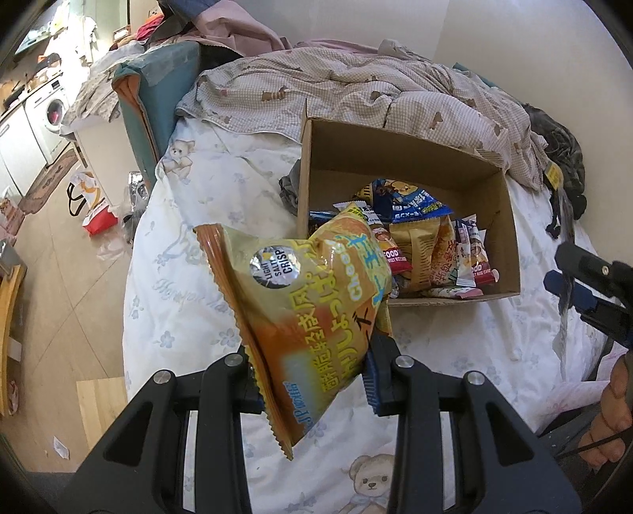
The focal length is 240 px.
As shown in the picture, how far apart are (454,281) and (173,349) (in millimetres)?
347

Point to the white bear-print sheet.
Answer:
[190,277]

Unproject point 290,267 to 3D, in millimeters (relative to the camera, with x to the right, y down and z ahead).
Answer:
(-9, 4, 77)

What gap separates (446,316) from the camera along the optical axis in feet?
0.956

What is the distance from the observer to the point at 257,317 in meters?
0.072

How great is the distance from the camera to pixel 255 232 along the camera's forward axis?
33.0 cm

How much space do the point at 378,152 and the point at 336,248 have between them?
9.34 inches

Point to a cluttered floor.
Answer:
(59, 253)

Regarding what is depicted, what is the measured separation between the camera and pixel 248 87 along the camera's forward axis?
51.0 cm

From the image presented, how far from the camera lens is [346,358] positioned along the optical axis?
0.080 m

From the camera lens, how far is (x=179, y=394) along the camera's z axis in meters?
0.061

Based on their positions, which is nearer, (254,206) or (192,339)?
(192,339)

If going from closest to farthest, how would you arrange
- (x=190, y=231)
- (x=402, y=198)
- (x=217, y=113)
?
(x=402, y=198) → (x=190, y=231) → (x=217, y=113)

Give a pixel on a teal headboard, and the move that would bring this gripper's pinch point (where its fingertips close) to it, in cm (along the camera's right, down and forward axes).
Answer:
(158, 103), offset (-32.0, -33.8, 21.1)

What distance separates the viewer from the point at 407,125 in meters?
0.458

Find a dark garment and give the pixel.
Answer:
[562,158]

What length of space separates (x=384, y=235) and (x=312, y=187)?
0.126 meters

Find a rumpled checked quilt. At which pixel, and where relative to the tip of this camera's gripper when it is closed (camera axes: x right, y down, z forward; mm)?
(356,91), offset (93, -424, 356)

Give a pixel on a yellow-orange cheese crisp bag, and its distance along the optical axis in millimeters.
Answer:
(301,301), 74 millimeters

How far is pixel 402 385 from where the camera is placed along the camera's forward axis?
6.8cm

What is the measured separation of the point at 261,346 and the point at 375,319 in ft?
0.148

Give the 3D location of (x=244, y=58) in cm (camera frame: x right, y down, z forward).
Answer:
(-24.4, -65.1, 59.0)

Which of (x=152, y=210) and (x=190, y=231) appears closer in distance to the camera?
(x=190, y=231)
